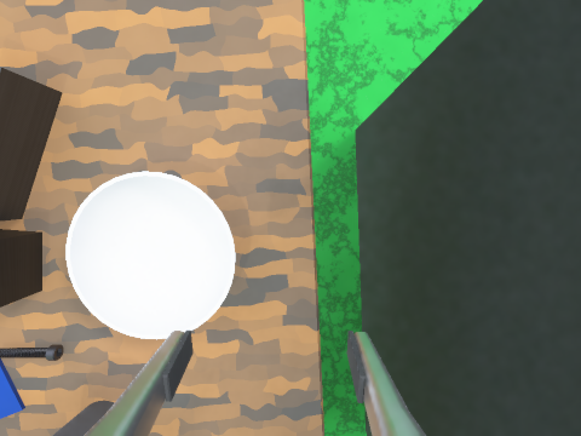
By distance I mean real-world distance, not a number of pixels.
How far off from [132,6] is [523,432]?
0.541 metres

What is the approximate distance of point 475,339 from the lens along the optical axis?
16.56 inches

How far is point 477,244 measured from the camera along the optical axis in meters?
0.403

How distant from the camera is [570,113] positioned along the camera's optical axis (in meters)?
0.258

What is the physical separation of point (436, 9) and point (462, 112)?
38.23 inches

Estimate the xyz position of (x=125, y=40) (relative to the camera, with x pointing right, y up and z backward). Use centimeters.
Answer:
(-12.8, 13.8, -25.0)

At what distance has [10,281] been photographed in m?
0.238

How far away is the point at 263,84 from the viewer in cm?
25.1

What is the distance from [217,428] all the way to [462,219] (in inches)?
15.07

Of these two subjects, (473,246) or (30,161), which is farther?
(473,246)

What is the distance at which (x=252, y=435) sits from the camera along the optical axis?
277mm

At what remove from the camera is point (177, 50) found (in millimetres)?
250

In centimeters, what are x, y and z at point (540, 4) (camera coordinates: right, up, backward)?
(22.2, 19.0, -28.3)

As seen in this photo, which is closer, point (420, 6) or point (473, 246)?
point (473, 246)

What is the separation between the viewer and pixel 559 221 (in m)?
0.274

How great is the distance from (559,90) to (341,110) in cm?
94.5

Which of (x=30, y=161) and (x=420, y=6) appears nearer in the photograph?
(x=30, y=161)
